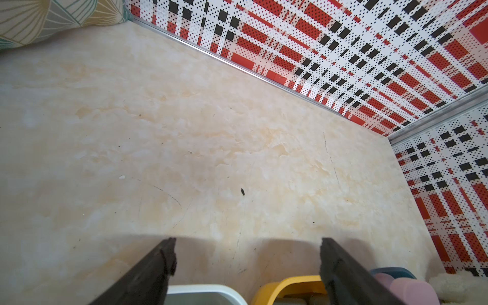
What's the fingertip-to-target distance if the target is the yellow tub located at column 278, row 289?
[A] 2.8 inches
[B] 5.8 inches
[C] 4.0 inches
B
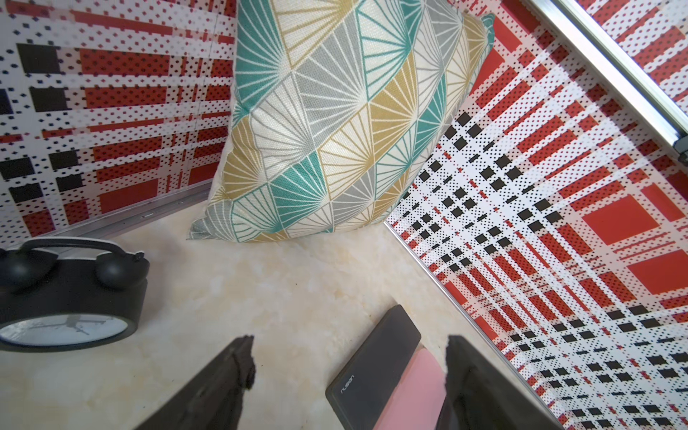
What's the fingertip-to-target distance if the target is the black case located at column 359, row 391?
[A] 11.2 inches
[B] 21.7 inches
A
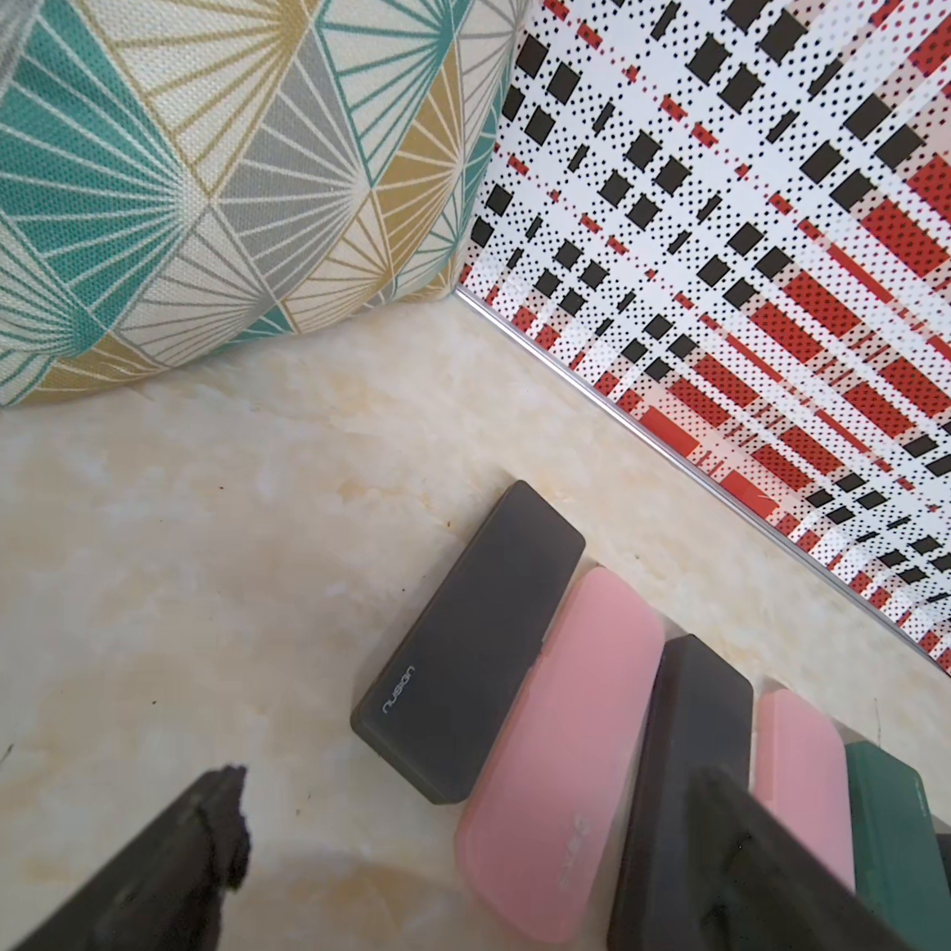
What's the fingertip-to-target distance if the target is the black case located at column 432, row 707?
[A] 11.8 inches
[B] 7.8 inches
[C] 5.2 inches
B
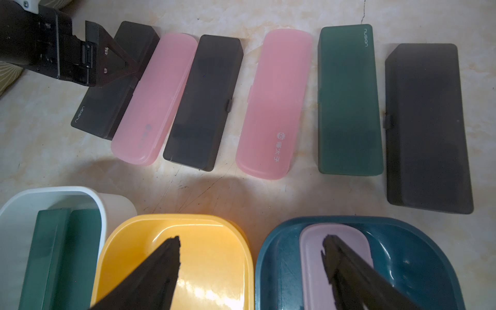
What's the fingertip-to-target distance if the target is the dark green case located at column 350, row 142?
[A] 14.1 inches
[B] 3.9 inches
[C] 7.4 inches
C
